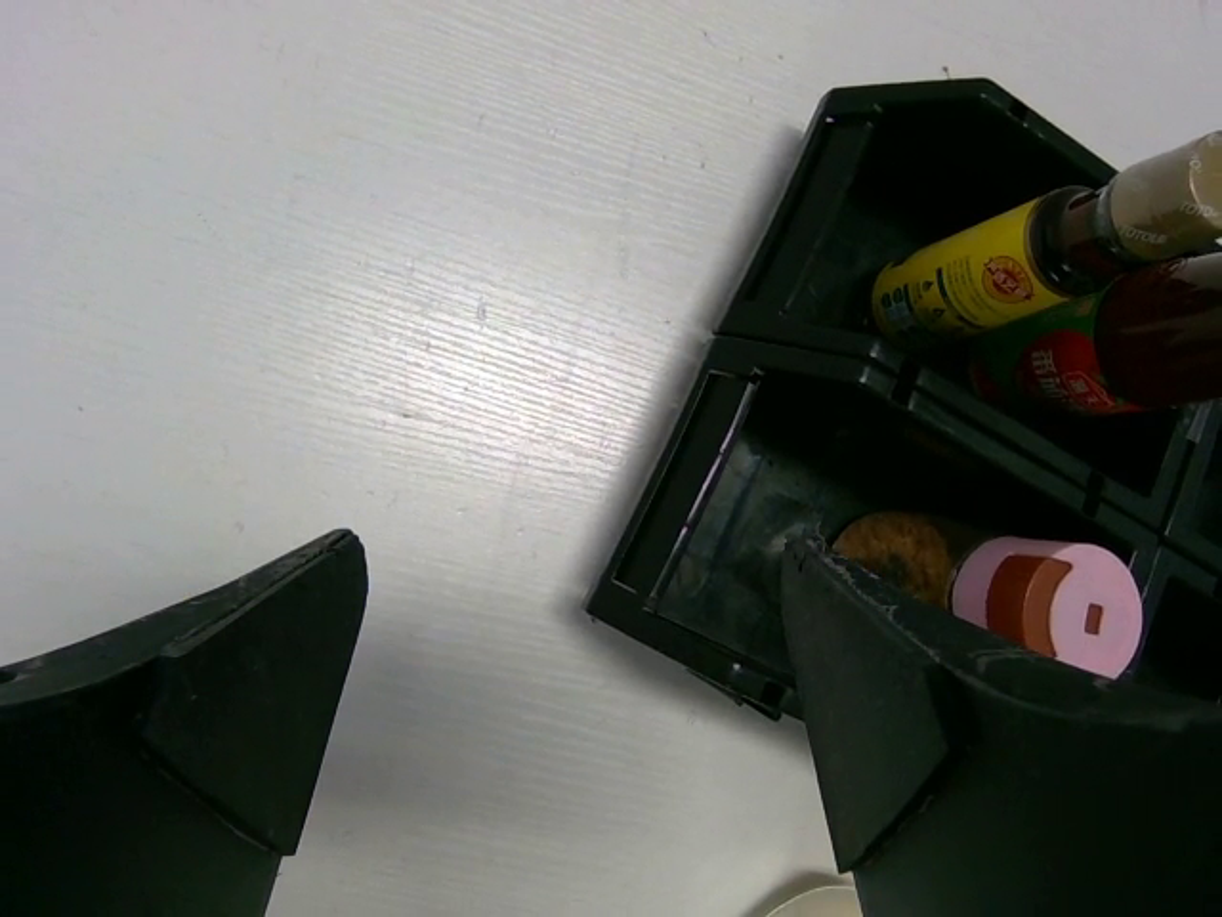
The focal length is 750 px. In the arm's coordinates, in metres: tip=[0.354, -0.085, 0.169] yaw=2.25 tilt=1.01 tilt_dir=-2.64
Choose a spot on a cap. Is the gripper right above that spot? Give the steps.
Cap: pixel (1165, 201)
Spot straight below the gripper: (479, 544)
Error right in the picture ≈ 0.168 m
Error up in the picture ≈ 0.095 m
Picture right, in the arm's axes = (cos(yaw), sin(yaw)) = (cos(2.25), sin(2.25)) = (-0.628, 0.778)
Picture up, in the arm's axes = (-sin(yaw), cos(yaw)) = (-0.778, -0.628)
Move = error right · picture right + error up · picture up = 0.168 · (-0.628, 0.778) + 0.095 · (-0.778, -0.628) = (-0.179, 0.071) m
Target = tip + move = (0.354, -0.085) + (-0.179, 0.071) = (0.175, -0.014) m
Distance to move = √((-0.179)² + 0.071²) = 0.193 m
Lined up (within 0.02 m)? 0.193 ≥ 0.02, so no
